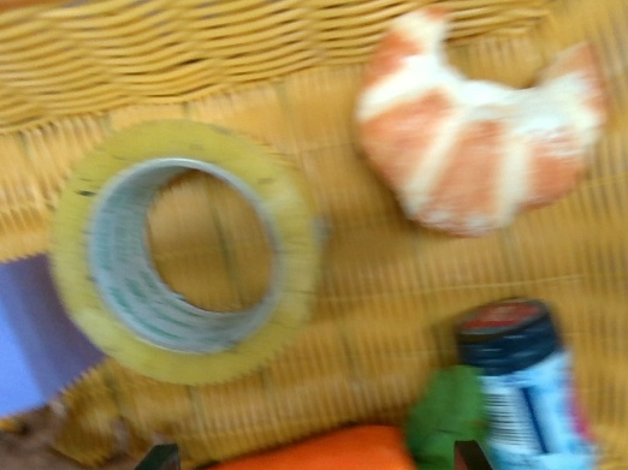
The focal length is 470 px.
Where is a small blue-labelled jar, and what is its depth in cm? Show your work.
Pixel: (540, 446)
Edge pixels: (487, 407), (571, 383)
Size in pixels = √((571 - 487)² + (407 - 383)²) = 87 px
True size ≈ 3.8 cm
Distance = focal length × true size / size in pixels = 470 × 3.8 / 87 = 20.5 cm
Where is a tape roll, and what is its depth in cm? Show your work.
Pixel: (171, 340)
Edge pixels: (55, 222), (315, 282)
Size in pixels = √((315 - 55)² + (282 - 222)²) = 267 px
True size ≈ 11.0 cm
Distance = focal length × true size / size in pixels = 470 × 11.0 / 267 = 19.4 cm
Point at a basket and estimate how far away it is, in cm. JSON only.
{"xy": [66, 66], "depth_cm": 19.0}
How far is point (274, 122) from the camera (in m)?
0.23
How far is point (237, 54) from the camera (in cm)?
20.0
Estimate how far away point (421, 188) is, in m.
0.19
